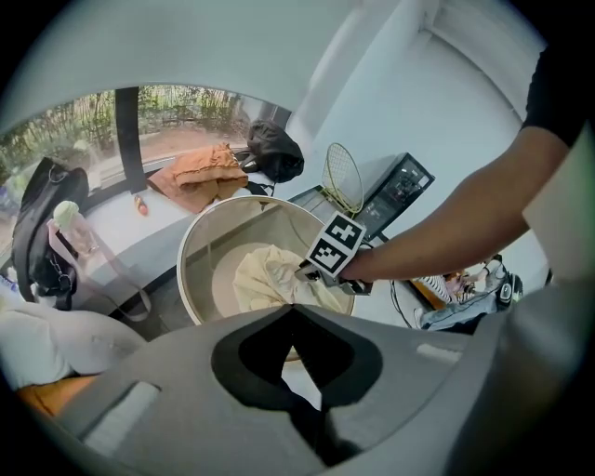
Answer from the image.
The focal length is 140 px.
**Which one is closer up, the spot at pixel [363, 148] or the spot at pixel [405, 208]?**
spot at pixel [405, 208]

**Could you estimate how much farther the spot at pixel [246, 159] is from the camera than the spot at pixel [218, 213]? Use centimeters. Leave out the unit.**
19.7

**How far away does the spot at pixel [399, 188] sit from the point where this was shot? Use centimeters. Leave out the unit.**
120.8

**What's the camera's distance to the spot at pixel [190, 216]? Use centimeters. Leave out the unit.**
45.0

